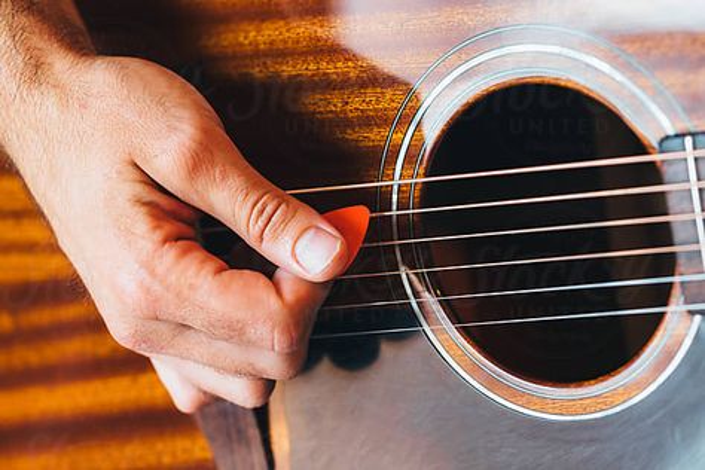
Teleop here, how wide is the dark sound hole interior so I can set the jaws?
A) 15.9 cm B) 6.5 cm C) 4.1 cm D) 10.1 cm
D
